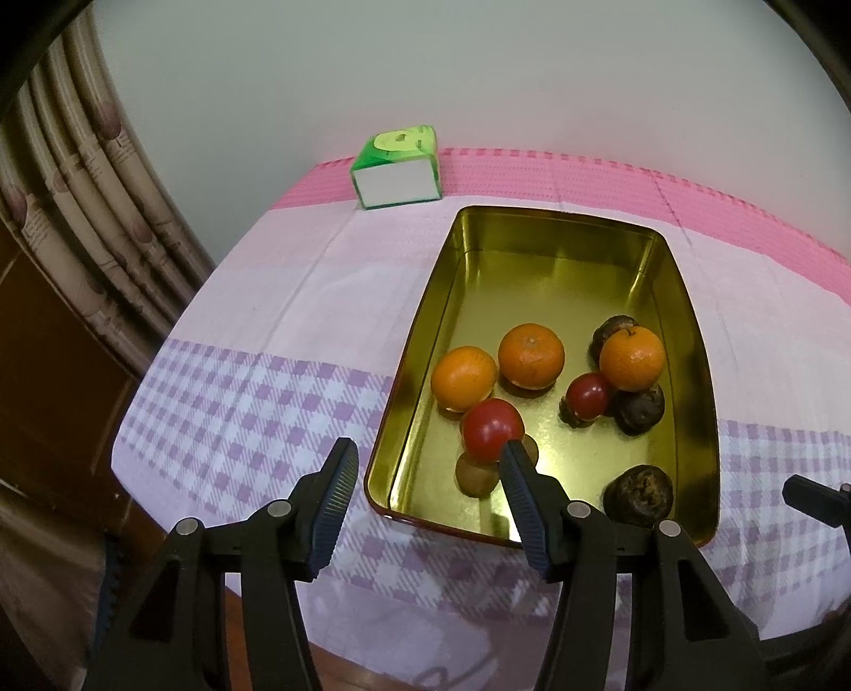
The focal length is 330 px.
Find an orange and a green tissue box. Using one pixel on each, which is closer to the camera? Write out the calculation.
Orange: pixel (530, 353), depth ≈ 18.3 cm
Green tissue box: pixel (397, 169), depth ≈ 31.9 cm
Comparison: 18.3 < 31.9
Closer: orange
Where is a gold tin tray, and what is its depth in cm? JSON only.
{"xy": [509, 267], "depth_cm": 26.6}
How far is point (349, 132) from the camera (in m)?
0.447
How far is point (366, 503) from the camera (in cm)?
18.0
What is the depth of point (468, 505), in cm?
17.0
